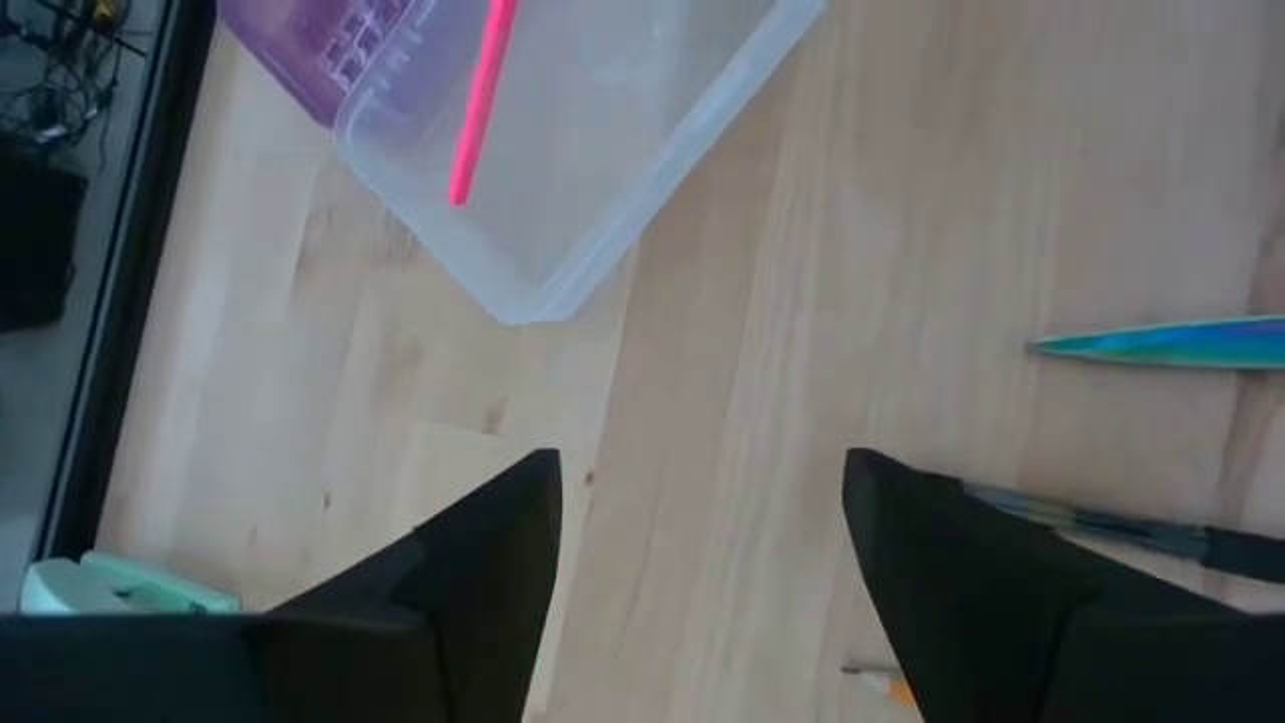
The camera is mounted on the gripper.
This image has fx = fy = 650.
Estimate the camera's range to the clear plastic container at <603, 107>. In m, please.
0.265 m

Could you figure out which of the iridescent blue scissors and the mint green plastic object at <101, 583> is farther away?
the mint green plastic object

